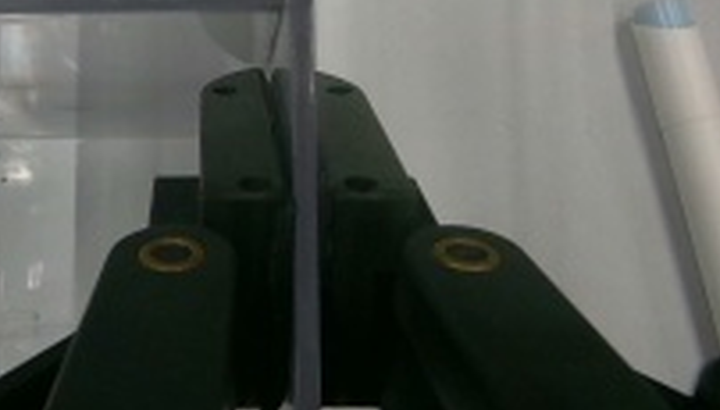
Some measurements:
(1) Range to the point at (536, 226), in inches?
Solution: 7.5 in, roughly.
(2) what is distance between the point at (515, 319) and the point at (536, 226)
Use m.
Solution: Roughly 0.122 m in a straight line.
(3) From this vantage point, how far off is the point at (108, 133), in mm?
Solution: Depth: 179 mm.
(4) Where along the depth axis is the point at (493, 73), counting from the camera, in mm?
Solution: 193 mm.
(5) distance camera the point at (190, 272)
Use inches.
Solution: The depth is 2.8 in.
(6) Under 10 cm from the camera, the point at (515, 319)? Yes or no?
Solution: Yes.
